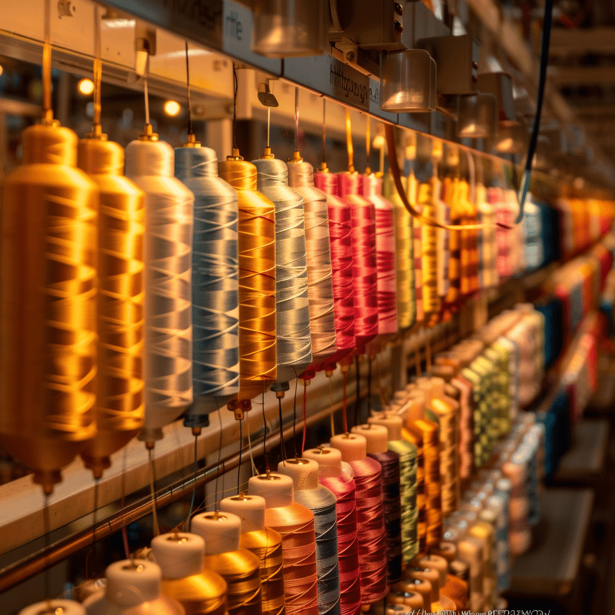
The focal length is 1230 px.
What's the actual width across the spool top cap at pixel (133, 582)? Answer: The spool top cap at pixel (133, 582) is roughly 1.4 in across.
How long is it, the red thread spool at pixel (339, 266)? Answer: The longest side of the red thread spool at pixel (339, 266) is approximately 6.4 in.
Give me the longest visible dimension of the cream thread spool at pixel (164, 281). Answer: The true length of the cream thread spool at pixel (164, 281), not its pixel size, is 7.8 in.
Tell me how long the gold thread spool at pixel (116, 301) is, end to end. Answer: At full length, the gold thread spool at pixel (116, 301) measures close to 8.4 in.
